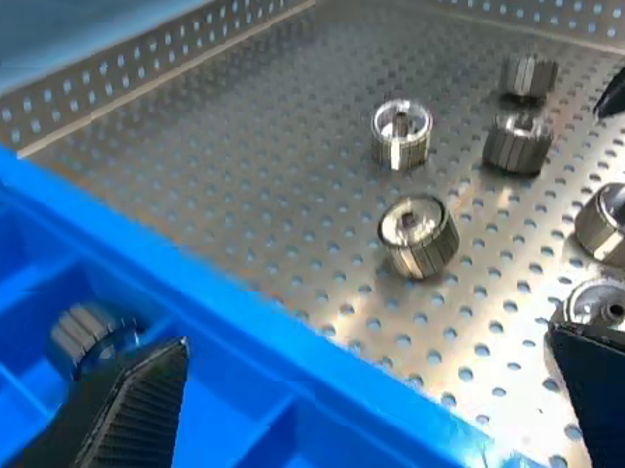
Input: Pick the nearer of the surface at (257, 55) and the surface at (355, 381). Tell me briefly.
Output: The surface at (355, 381), I think.
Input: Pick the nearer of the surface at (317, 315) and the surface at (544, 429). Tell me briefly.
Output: The surface at (544, 429), I think.
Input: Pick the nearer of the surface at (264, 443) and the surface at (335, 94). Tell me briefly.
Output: The surface at (264, 443), I think.
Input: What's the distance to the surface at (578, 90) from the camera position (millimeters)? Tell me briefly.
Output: Approximately 395 millimetres.
